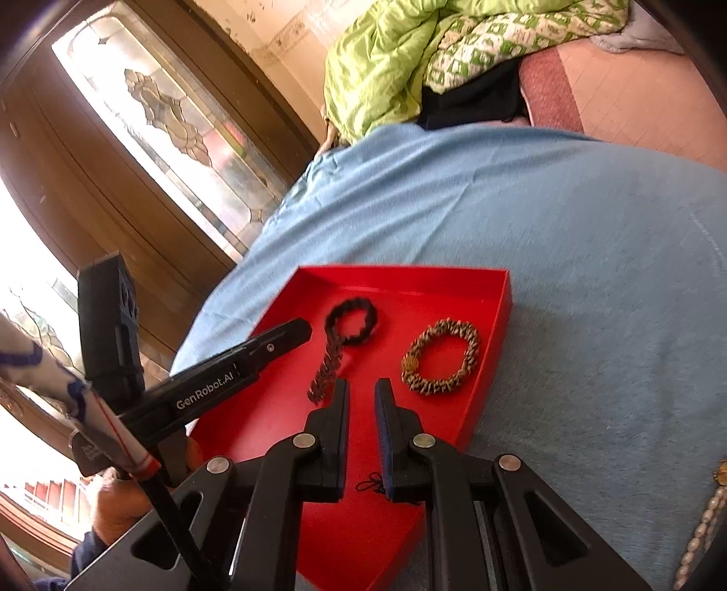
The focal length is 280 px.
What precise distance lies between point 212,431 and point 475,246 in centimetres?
33.7

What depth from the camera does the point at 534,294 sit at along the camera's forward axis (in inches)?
7.49

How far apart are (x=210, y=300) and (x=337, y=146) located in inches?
21.73

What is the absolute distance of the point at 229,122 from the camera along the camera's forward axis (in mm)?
766

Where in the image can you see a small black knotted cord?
(370, 482)

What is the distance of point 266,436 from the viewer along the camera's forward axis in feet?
0.761

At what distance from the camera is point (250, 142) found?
846 millimetres

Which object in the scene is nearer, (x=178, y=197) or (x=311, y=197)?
(x=311, y=197)

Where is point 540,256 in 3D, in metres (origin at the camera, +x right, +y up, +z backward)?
(0.162, 0.051, -0.206)

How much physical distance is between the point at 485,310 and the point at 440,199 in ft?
0.636

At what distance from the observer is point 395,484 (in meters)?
0.066

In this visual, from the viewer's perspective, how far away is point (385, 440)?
0.084 meters

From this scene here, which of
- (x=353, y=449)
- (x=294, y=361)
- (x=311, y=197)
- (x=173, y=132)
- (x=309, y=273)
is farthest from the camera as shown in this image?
(x=173, y=132)

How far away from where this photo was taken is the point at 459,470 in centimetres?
6.5

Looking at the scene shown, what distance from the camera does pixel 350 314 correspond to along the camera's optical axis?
0.914 feet

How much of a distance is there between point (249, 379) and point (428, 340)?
134 mm

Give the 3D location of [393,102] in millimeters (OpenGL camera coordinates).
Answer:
(74, 450, -466)

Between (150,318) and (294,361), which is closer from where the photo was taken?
(294,361)
